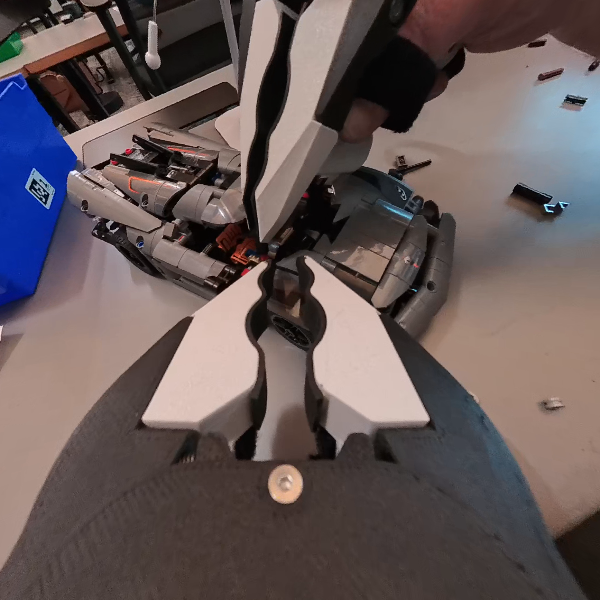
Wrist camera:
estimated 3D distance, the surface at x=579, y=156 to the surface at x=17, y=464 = 46.5 cm.
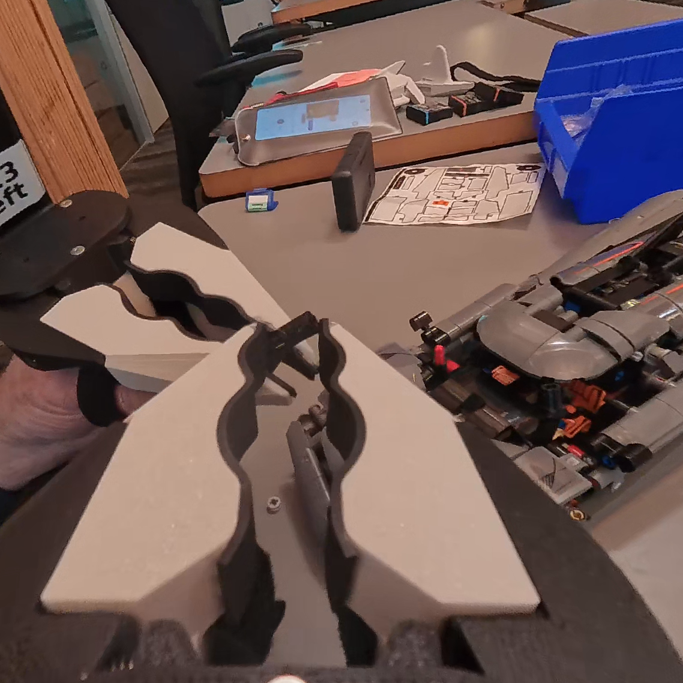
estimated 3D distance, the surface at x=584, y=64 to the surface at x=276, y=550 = 56.8 cm.
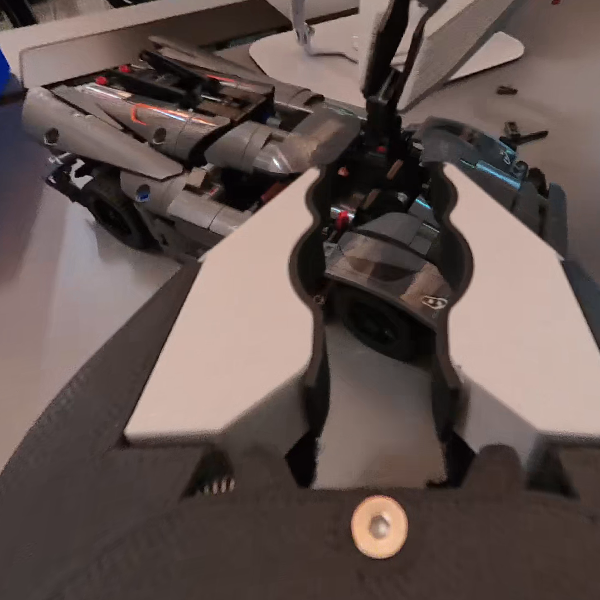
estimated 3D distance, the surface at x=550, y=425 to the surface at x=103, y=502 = 5.9 cm.
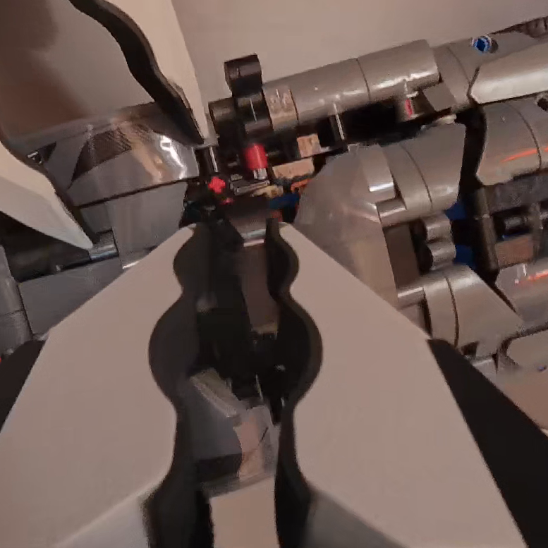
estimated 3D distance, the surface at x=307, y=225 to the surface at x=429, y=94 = 5.9 cm.
